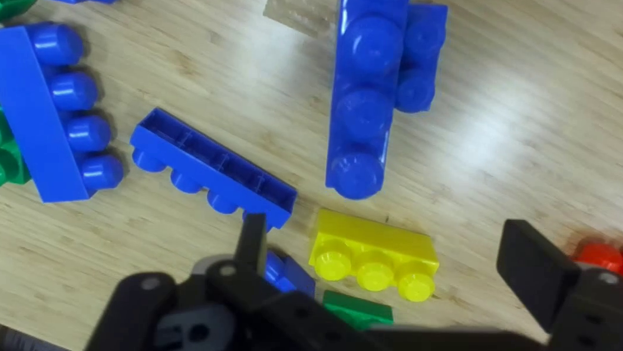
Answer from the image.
Prompt: the depth at the spot at (517, 271)?
Response: 14.8cm

Prompt: If I'm looking through this camera, how far away is the spot at (616, 307)?
Response: 9.8cm

Prompt: Based on this photo, what's the distance between the small yellow brick at pixel (375, 242) and the spot at (164, 128)?
Response: 17.9cm

Prompt: Quick check: how far is the spot at (467, 66) from the spot at (616, 307)?
Response: 22.9cm

Prompt: What's the range from the camera to the small yellow brick at pixel (375, 242)?
Response: 32.9cm

Prompt: Give me the depth of the spot at (33, 193).
Response: 36.5cm

Prompt: Estimate the camera's range to the spot at (414, 304).
Response: 39.2cm

Prompt: Checking: how far is the spot at (224, 192) from my camera right now?
Response: 31.5cm

